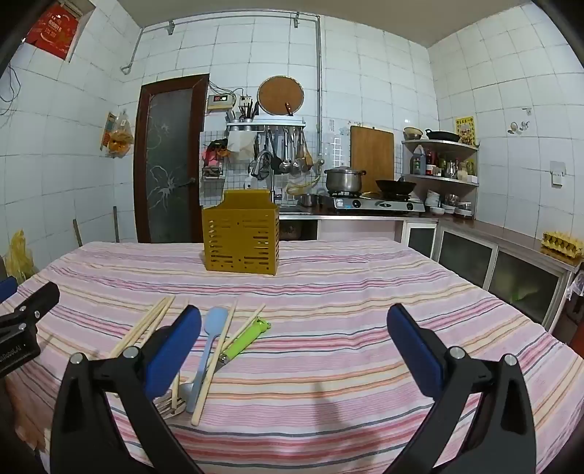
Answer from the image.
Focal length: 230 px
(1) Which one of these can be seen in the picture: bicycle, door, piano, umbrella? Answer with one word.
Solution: Door
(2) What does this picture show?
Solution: A kitchen with white tiled walls, where utensils lie on a striped cloth in front of a robot gripper.
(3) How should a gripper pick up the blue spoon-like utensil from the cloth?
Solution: Close the fingers gently across its thin handle and lift it straight up.
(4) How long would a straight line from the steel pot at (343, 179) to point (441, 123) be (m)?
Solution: roughly 1.5 m
